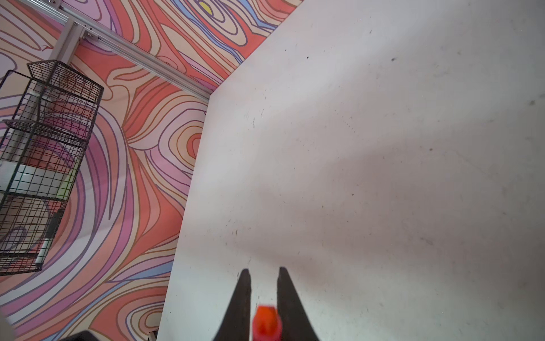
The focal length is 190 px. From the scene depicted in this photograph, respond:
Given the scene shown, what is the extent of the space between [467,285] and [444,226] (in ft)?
0.116

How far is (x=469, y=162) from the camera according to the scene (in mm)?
139

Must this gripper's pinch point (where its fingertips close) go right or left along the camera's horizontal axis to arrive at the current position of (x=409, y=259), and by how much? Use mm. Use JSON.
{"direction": "right", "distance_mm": 115}

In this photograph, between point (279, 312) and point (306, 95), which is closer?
point (279, 312)

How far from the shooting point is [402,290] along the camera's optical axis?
0.148m

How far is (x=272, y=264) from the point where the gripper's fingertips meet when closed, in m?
0.176

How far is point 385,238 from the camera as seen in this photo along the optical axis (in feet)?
0.545

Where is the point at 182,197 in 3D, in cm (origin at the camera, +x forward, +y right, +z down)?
(63.9, -27.2, 8.6)

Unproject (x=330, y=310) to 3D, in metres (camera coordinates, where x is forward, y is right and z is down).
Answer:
(0.186, 0.066, 0.128)

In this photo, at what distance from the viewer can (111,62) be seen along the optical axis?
0.559 metres

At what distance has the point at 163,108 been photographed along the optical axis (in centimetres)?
63.4

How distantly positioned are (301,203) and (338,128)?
0.099m

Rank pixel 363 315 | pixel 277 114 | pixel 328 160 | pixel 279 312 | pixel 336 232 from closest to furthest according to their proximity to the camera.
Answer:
pixel 279 312
pixel 363 315
pixel 336 232
pixel 328 160
pixel 277 114

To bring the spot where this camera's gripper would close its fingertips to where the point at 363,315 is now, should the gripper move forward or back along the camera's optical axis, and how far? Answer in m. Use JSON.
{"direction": "forward", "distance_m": 0.068}

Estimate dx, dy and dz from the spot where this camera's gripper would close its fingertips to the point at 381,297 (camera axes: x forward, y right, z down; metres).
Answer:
(0.063, 0.097, 0.048)

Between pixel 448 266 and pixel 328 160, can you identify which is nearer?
pixel 448 266

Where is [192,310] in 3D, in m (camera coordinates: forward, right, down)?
(0.387, -0.142, 0.265)

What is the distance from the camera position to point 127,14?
0.495 m

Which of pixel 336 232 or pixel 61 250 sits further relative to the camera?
pixel 61 250

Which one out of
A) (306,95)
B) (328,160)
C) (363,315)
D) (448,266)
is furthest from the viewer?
(306,95)

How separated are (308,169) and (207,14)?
455mm

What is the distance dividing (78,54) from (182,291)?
2.100ft

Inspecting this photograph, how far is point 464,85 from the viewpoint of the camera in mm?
153

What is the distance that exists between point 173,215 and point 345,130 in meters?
0.579

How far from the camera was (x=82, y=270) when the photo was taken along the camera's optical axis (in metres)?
0.471

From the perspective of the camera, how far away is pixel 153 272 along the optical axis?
1.847 ft

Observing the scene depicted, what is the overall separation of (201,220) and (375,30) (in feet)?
1.525
